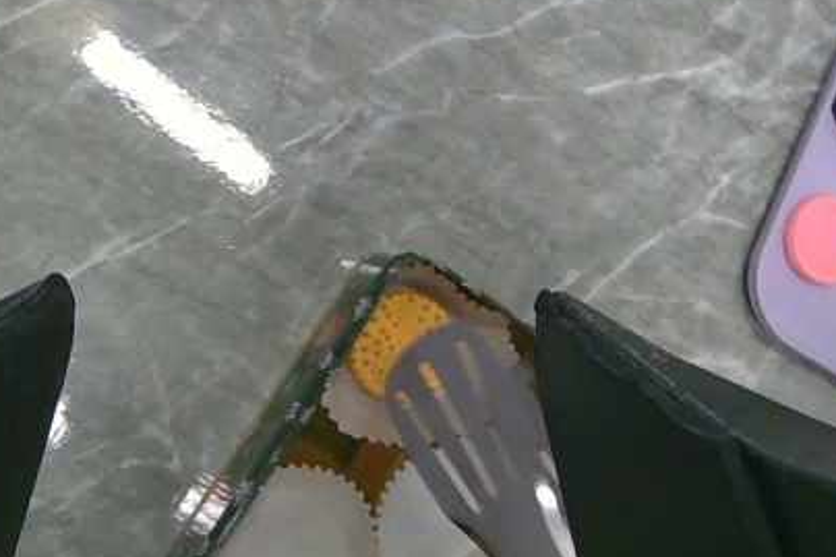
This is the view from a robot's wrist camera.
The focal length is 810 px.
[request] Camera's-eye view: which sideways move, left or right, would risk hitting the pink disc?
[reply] right
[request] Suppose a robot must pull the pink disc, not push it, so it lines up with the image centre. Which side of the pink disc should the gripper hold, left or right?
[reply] left
